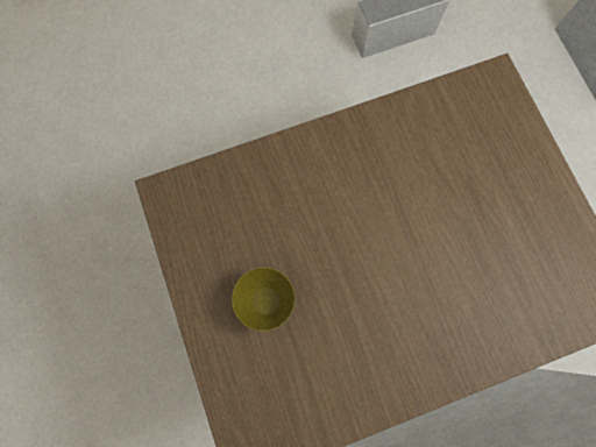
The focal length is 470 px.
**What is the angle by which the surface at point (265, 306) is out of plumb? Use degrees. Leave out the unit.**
89

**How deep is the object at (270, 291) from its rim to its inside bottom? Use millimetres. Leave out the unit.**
65

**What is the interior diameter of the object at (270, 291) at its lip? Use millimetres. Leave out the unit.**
132

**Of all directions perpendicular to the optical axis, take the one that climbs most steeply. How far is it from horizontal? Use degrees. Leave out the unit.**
14

